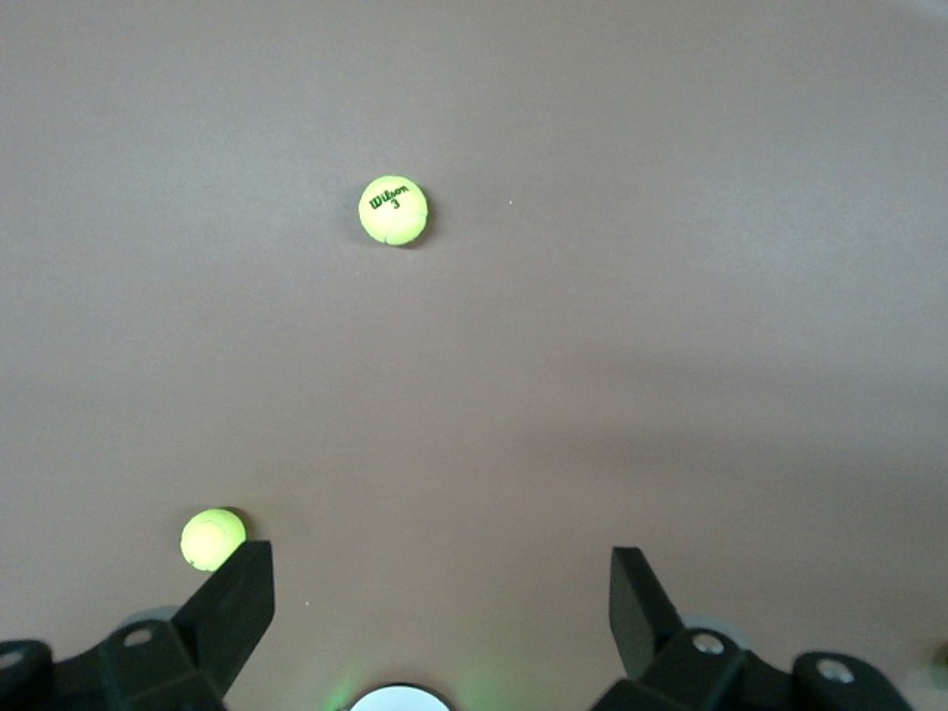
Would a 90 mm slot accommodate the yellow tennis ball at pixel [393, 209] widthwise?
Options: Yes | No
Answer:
Yes
